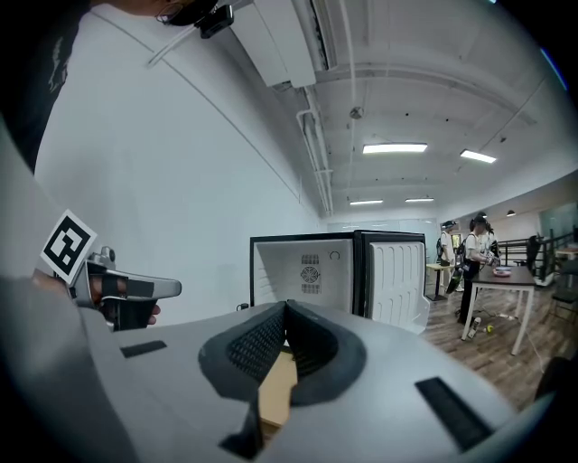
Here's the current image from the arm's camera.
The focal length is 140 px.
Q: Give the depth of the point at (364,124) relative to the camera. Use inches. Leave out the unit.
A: 72.3
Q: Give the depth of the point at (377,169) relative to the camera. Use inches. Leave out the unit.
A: 124.5
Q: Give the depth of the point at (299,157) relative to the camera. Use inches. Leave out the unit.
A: 98.9
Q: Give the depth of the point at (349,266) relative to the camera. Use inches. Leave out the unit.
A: 15.6
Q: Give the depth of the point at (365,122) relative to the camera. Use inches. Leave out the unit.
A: 70.7
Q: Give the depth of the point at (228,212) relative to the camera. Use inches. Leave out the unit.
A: 31.9
